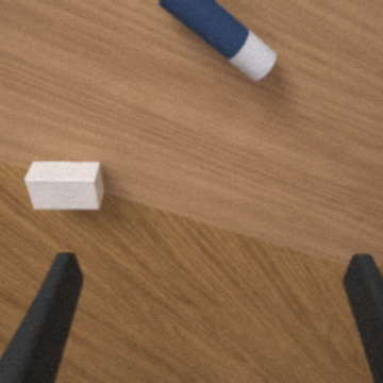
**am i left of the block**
no

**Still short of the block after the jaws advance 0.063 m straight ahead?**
yes

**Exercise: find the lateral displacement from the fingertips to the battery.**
0.007 m to the right

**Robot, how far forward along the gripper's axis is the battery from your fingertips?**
about 0.120 m

